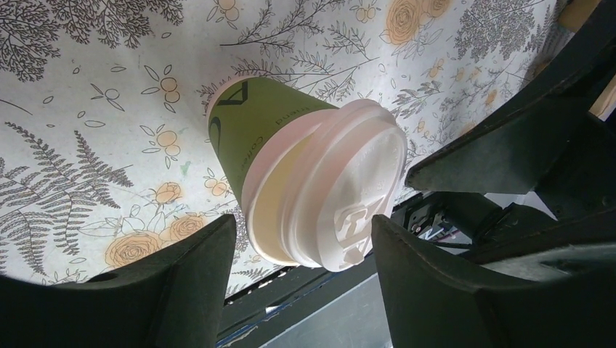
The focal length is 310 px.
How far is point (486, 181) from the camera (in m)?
0.174
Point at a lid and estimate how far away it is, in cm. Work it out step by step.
Position in the image: (343, 185)
Opposite edges: (301, 264), (386, 110)
Size in pixels = √((386 - 301)² + (264 - 110)²) = 176 px
Actual size ≈ 8.2 cm
Depth = focal length · actual size / size in pixels = 310 · 8.2 / 176 = 14.4 cm
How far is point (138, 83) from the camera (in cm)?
18.3
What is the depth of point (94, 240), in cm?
21.9
